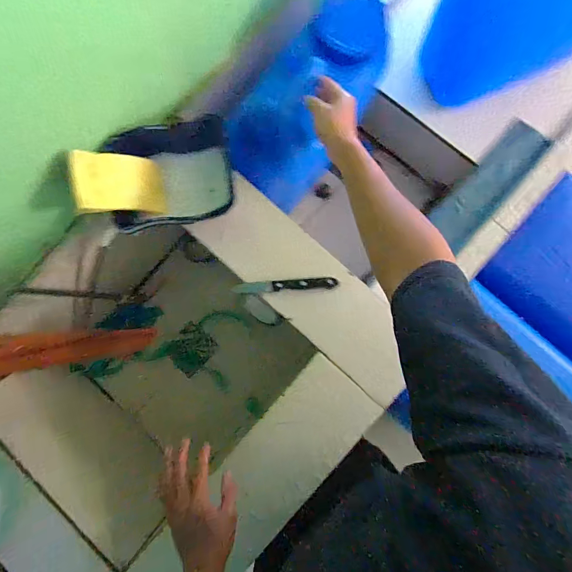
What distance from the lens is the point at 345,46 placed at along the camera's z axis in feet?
2.25

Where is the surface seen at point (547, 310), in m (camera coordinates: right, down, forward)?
(0.732, 0.069, 1.027)

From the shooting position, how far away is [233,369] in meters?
1.02

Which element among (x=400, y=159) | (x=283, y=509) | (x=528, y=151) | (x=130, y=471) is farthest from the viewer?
(x=400, y=159)

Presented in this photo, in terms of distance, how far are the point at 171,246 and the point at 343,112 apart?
65.6cm

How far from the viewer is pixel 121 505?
2.799 feet

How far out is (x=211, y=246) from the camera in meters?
0.65

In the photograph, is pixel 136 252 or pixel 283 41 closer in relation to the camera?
pixel 283 41

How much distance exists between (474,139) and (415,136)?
18.2 cm

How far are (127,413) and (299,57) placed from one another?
0.91 meters

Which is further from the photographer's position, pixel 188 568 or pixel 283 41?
pixel 283 41

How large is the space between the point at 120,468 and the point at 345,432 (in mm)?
611

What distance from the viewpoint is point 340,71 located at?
0.72 metres

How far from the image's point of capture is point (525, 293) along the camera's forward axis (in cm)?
104.6

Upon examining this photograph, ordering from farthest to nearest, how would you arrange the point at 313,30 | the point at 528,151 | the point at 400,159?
the point at 400,159 > the point at 528,151 > the point at 313,30

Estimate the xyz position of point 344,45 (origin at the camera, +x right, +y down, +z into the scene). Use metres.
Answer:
(0.110, -0.451, 0.688)

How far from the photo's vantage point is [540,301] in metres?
1.03

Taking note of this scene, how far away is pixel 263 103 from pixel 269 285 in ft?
1.32

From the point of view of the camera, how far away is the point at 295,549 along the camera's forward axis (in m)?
0.57

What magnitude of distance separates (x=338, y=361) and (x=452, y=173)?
63.3cm

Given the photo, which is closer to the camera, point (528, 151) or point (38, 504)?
point (38, 504)

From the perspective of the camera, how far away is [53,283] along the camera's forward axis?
2.389ft

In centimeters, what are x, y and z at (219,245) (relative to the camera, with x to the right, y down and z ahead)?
(-11.6, -7.0, 64.2)
